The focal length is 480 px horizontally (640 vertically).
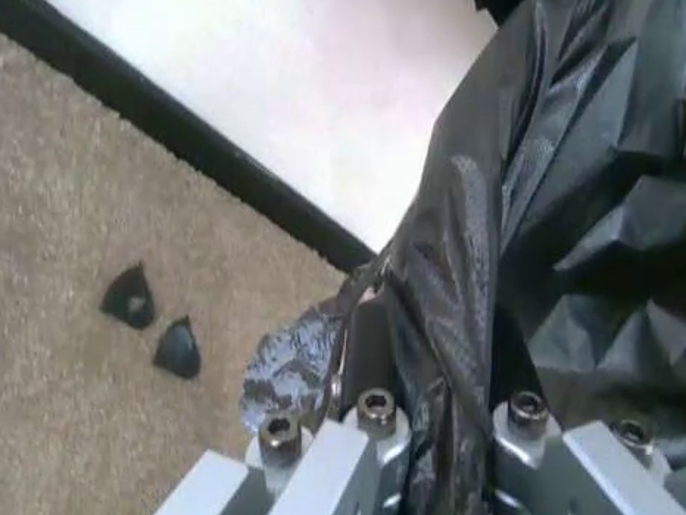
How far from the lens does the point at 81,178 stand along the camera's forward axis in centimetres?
45.9

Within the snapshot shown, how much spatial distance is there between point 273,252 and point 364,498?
526 millimetres

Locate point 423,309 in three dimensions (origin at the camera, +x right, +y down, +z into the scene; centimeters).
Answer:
(1.8, 0.9, 10.1)

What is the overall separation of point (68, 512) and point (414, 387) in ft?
1.277

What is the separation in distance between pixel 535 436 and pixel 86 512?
16.18 inches

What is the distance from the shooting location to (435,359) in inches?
3.76

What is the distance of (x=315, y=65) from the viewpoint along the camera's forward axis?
0.451m

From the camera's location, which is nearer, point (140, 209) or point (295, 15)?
point (295, 15)

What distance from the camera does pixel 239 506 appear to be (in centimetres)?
7.5

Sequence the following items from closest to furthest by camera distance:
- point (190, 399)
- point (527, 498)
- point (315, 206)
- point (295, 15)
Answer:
point (527, 498), point (295, 15), point (190, 399), point (315, 206)

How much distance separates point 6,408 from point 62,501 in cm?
6.8

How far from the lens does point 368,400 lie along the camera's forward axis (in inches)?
3.65

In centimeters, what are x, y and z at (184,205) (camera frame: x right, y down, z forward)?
(-16.8, -4.1, 52.8)

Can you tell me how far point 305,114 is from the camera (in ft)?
1.621

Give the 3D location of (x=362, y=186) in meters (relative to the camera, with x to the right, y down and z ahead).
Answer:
(0.026, -0.062, 0.560)

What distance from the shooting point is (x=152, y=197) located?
503 mm

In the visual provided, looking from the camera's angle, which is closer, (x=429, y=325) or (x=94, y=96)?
(x=429, y=325)

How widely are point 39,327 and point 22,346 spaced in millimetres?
16

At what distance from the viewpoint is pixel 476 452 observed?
3.39 inches

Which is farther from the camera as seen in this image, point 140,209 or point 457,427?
point 140,209

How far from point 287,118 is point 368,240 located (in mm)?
183

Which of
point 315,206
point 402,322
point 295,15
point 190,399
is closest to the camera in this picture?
point 402,322

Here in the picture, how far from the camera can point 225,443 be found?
484 mm
